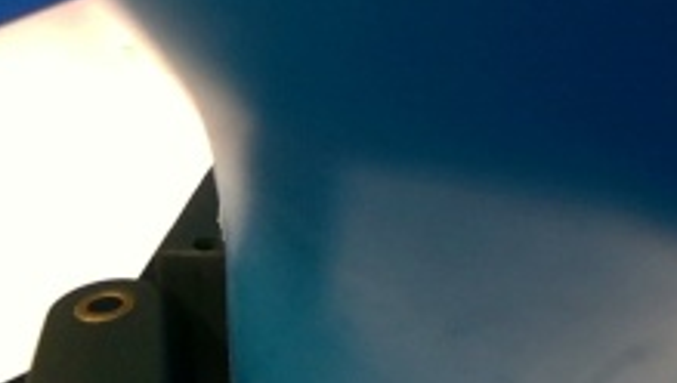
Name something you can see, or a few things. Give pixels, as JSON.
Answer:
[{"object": "bottle", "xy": [588, 88]}]

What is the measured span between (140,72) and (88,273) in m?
0.106

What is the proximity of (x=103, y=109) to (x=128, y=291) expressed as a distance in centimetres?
23.0

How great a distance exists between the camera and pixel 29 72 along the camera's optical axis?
12.26 inches

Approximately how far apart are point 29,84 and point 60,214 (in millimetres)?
82

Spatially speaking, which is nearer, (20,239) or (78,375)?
(78,375)

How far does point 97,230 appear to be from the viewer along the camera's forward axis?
9.91 inches

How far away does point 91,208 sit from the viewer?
258mm

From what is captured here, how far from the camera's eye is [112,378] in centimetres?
6.6

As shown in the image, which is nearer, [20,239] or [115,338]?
[115,338]

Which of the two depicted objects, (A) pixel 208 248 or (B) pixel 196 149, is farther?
(B) pixel 196 149

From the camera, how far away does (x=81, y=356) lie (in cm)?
6.9

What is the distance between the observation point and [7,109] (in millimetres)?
296

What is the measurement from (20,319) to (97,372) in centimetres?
18.5

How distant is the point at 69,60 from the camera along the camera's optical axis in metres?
0.316

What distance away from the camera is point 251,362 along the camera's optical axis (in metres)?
0.076

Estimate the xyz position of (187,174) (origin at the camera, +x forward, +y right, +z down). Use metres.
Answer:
(0.266, -0.058, -0.007)

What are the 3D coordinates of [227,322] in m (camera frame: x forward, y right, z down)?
(0.083, -0.013, 0.016)
